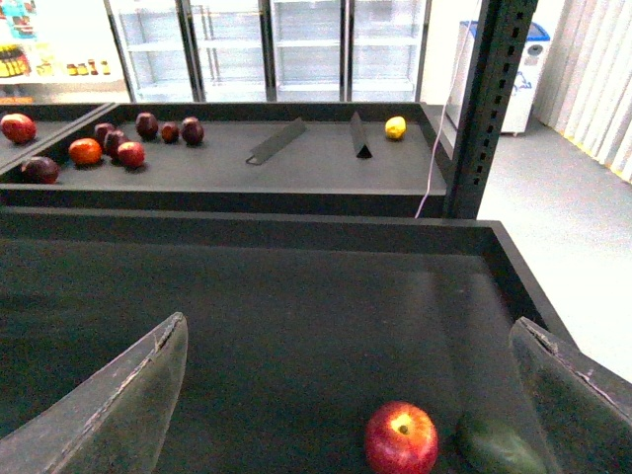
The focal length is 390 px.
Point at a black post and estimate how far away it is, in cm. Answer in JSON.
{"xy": [506, 20], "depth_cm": 59.5}
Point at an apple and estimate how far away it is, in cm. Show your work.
Pixel: (400, 434)
Endpoints: (364, 437), (437, 437)
Span in pixels = 437 - 364 = 73 px
Physical span ≈ 8.1 cm
Distance = focal length * physical span / span in pixels = 390 * 8.1 / 73 = 43.3 cm
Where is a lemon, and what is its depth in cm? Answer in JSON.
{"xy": [396, 125], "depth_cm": 132.1}
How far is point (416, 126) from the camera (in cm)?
144.9
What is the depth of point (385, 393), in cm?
53.1
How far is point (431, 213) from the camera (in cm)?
87.2
